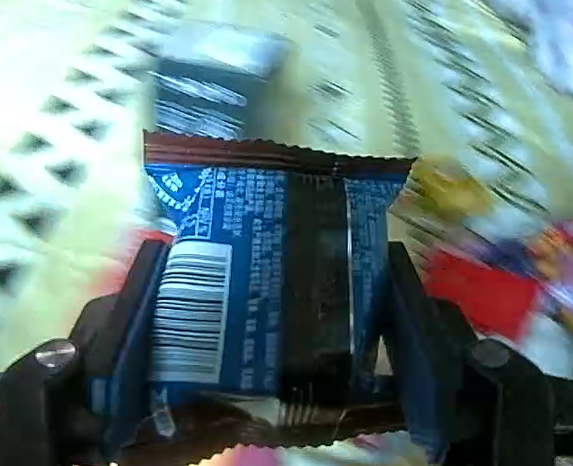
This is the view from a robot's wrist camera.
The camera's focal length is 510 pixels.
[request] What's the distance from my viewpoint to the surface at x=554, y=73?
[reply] The distance between the lens and the surface at x=554, y=73 is 74.5 cm.
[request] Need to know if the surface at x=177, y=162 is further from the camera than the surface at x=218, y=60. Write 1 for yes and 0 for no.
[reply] 0
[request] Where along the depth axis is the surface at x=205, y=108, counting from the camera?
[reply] Relative to the camera, the surface at x=205, y=108 sits at a depth of 30.5 cm.
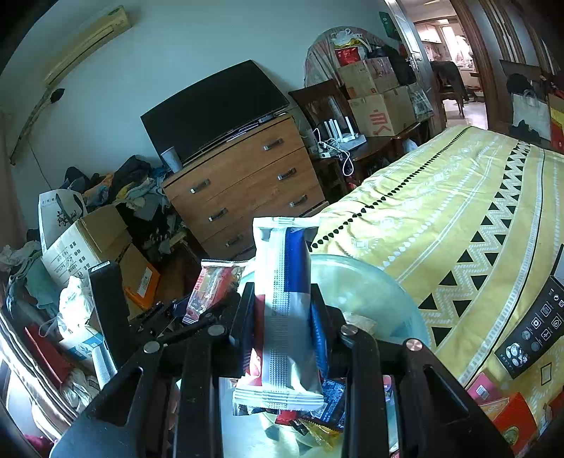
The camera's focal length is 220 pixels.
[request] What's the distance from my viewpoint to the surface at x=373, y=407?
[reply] The distance between the lens and the surface at x=373, y=407 is 4.1 cm.
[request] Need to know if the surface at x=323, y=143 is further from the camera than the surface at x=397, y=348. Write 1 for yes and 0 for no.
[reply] 1
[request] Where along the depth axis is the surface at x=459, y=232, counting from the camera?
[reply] Relative to the camera, the surface at x=459, y=232 sits at a depth of 36.8 cm.
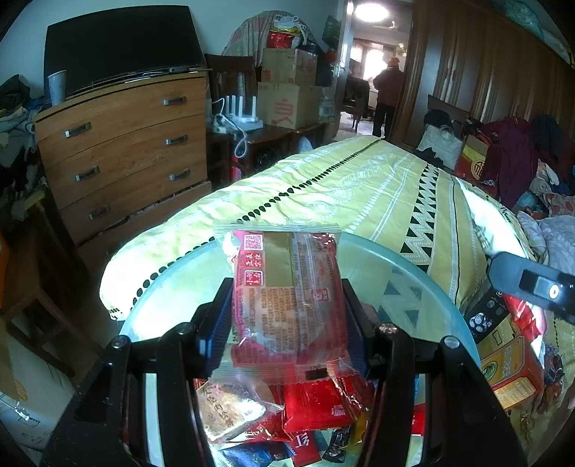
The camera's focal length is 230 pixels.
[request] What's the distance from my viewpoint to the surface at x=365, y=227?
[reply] The distance between the lens and the surface at x=365, y=227 is 49.2 cm.
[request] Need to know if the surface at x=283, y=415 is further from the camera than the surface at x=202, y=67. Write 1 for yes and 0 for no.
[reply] 0
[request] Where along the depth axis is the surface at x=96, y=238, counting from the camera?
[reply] Relative to the camera, the surface at x=96, y=238 sits at a depth of 69.1 cm.
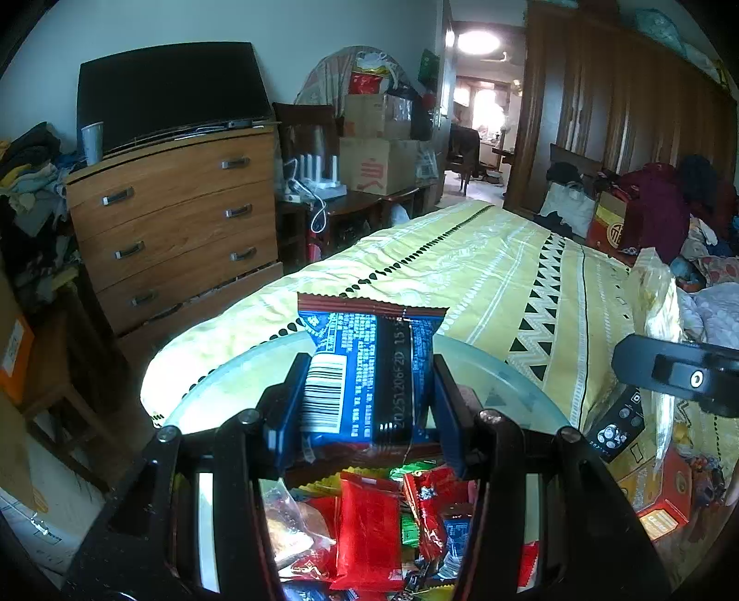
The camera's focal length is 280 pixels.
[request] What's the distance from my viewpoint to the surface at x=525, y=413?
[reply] The distance between the lens and the surface at x=525, y=413 is 20.3 cm.
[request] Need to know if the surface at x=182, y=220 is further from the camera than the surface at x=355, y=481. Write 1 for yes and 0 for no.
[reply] 1
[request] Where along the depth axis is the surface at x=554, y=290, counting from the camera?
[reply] Relative to the camera, the surface at x=554, y=290 sits at a depth of 62.4 cm.
